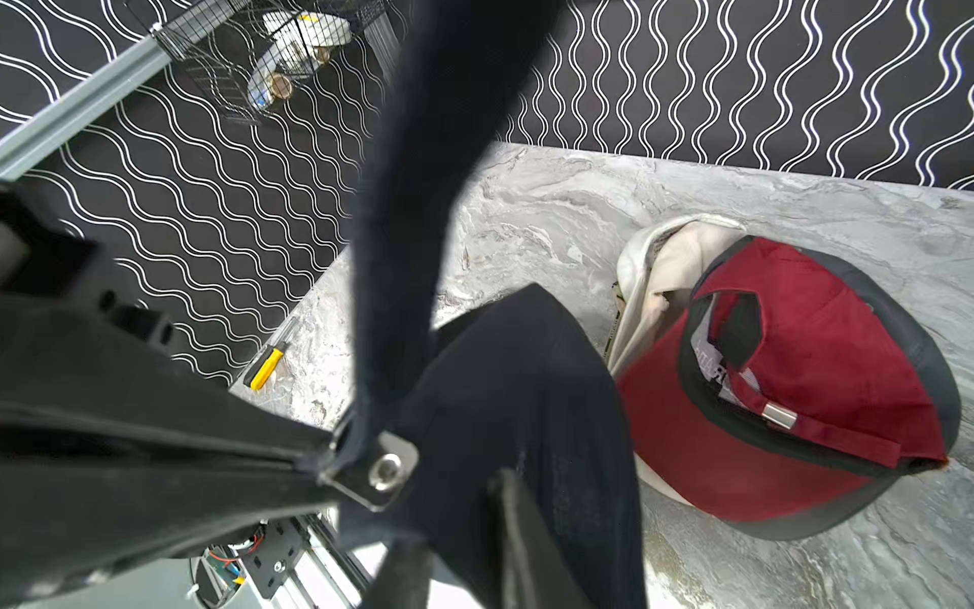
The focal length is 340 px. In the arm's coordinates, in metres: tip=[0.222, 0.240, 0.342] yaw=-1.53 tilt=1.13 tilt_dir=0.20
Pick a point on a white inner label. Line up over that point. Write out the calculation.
White inner label: at (708, 363)
Spot straight below the gripper: (474, 492)
Error right in the image ≈ 0.159 m
Error up in the image ≈ 0.140 m
Image right, in the arm's axes = (cos(yaw), sin(yaw)) = (cos(-1.53), sin(-1.53)) = (0.041, -0.999)
Image up, in the arm's axes = (-sin(yaw), cos(yaw)) = (0.999, 0.041)
Move = error right × image right + error up × image up = 0.159 × (0.041, -0.999) + 0.140 × (0.999, 0.041) = (0.146, -0.153) m
Goal = tip + move = (0.222, 0.240) + (0.146, -0.153) = (0.368, 0.087) m
Distance to move = √(0.146² + (-0.153)²) = 0.211 m
Lined up to begin with (within 0.02 m)? 0.211 ≥ 0.02, so no
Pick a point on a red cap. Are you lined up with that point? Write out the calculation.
Red cap: at (818, 379)
Spot straight below the gripper: (474, 492)
Error right in the image ≈ 0.239 m
Error up in the image ≈ 0.116 m
Image right, in the arm's axes = (cos(yaw), sin(yaw)) = (cos(-1.53), sin(-1.53)) = (0.041, -0.999)
Image up, in the arm's axes = (-sin(yaw), cos(yaw)) = (0.999, 0.041)
Move = error right × image right + error up × image up = 0.239 × (0.041, -0.999) + 0.116 × (0.999, 0.041) = (0.126, -0.234) m
Goal = tip + move = (0.222, 0.240) + (0.126, -0.234) = (0.348, 0.006) m
Distance to move = √(0.126² + (-0.234)²) = 0.266 m
Lined up (within 0.02 m)? 0.266 ≥ 0.02, so no
